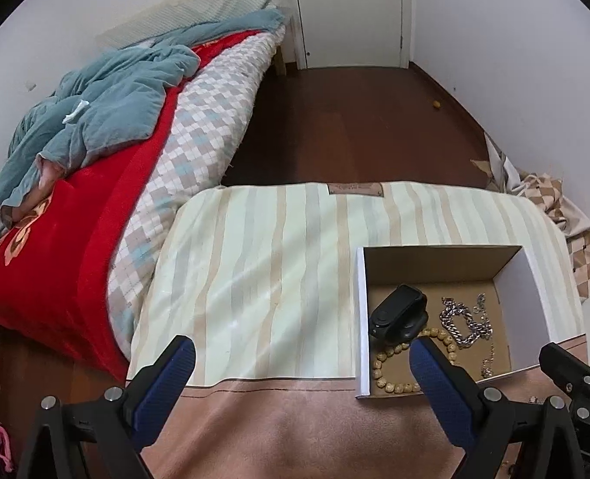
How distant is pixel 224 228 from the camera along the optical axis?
0.342 m

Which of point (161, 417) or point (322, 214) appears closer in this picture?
point (161, 417)

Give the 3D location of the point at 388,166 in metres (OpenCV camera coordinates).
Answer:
(0.394, -0.316, 1.057)

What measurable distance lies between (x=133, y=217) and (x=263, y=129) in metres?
1.141

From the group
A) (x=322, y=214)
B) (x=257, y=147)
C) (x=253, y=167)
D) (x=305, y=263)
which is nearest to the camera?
(x=305, y=263)

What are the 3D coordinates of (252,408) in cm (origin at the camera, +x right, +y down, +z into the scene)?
(-3.9, 15.2, 20.4)

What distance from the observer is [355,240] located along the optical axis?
0.302 m

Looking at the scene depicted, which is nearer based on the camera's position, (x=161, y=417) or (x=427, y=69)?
(x=161, y=417)

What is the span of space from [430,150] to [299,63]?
56.30 inches

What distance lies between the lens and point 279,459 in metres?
0.179

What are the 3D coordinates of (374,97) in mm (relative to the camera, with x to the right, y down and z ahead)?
(494, -912, 1468)

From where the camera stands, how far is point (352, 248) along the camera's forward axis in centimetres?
29.6

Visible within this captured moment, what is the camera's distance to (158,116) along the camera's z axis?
0.491m

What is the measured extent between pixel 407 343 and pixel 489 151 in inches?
33.39

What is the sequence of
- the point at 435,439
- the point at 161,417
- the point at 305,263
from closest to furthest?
1. the point at 161,417
2. the point at 435,439
3. the point at 305,263

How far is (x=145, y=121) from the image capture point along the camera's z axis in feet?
1.483

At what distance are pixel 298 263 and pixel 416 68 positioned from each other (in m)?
2.252

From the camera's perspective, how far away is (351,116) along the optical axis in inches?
52.40

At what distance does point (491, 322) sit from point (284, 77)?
2127mm

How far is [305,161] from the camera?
1126 millimetres

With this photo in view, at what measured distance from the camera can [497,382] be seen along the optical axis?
0.185 metres

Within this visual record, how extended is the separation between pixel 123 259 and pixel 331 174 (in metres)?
0.892

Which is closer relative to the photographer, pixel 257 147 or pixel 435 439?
pixel 435 439
